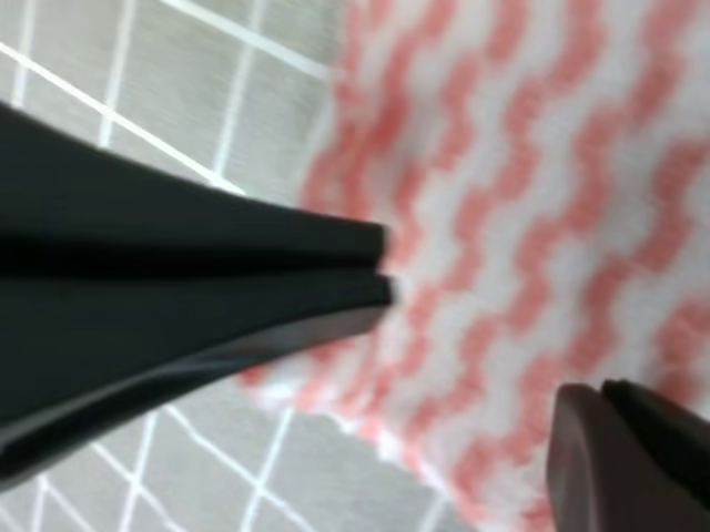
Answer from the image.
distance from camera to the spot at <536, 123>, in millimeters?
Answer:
130
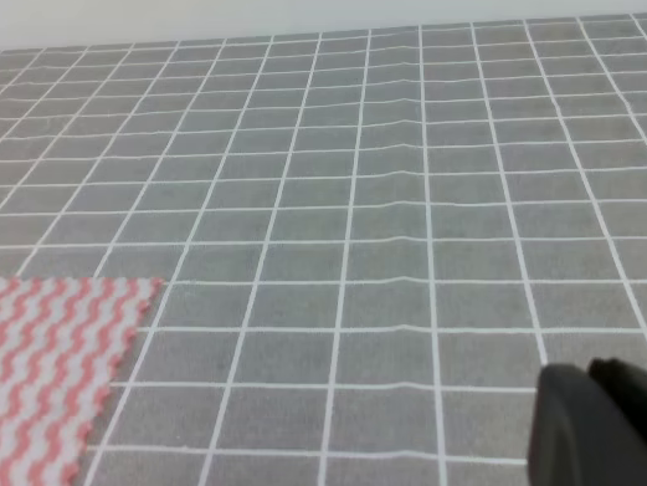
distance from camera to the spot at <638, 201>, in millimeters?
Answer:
442
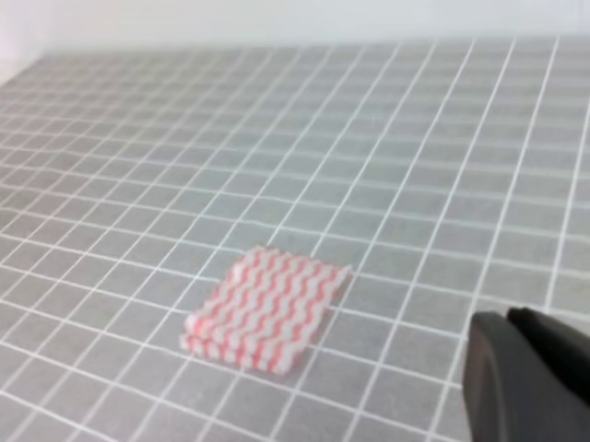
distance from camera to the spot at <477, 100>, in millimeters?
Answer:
597
